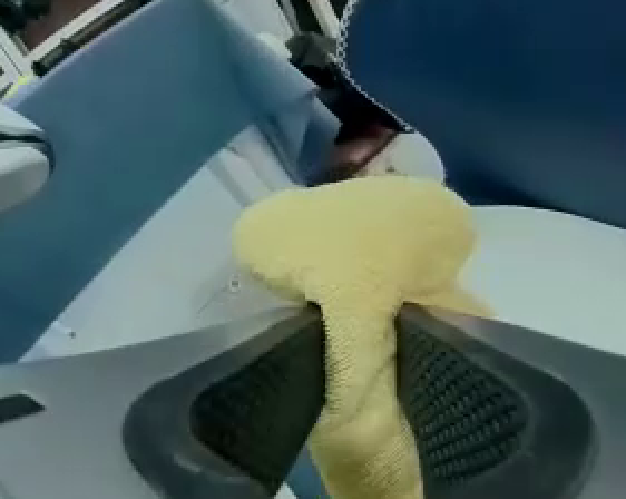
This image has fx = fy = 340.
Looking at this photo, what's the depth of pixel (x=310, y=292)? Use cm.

Around 11.3 centimeters

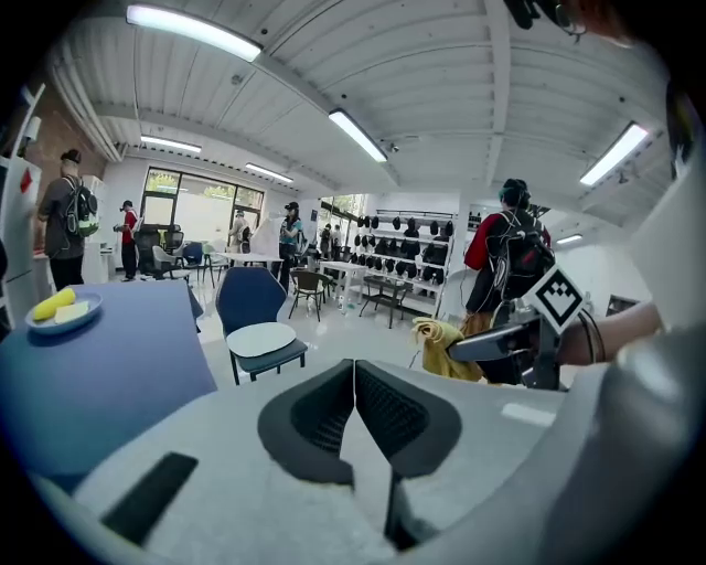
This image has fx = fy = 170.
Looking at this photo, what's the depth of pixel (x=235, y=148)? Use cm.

Around 249.2 centimeters

